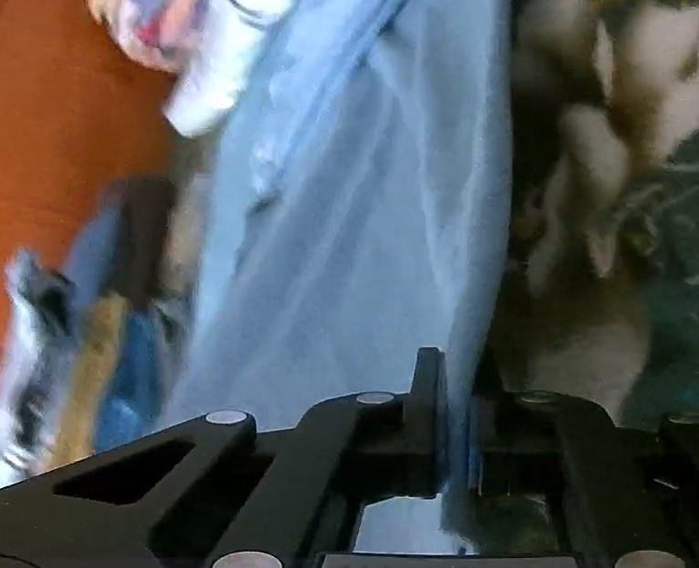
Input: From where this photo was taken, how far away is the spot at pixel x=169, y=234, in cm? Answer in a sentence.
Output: Measured from the camera, the spot at pixel x=169, y=234 is 113.6 cm away.
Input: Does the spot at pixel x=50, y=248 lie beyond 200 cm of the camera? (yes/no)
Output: No.
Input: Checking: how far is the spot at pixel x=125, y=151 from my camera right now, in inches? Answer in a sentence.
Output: Along the camera's viewing axis, the spot at pixel x=125, y=151 is 54.3 in out.
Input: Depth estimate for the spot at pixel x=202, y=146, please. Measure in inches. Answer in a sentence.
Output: Seen from the camera, the spot at pixel x=202, y=146 lies at a depth of 40.0 in.
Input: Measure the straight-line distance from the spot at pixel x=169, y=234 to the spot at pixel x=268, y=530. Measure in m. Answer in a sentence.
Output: The direct distance between the spot at pixel x=169, y=234 and the spot at pixel x=268, y=530 works out to 1.114 m.
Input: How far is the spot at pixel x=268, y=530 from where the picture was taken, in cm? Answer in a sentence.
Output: The spot at pixel x=268, y=530 lies at roughly 6.8 cm from the camera.
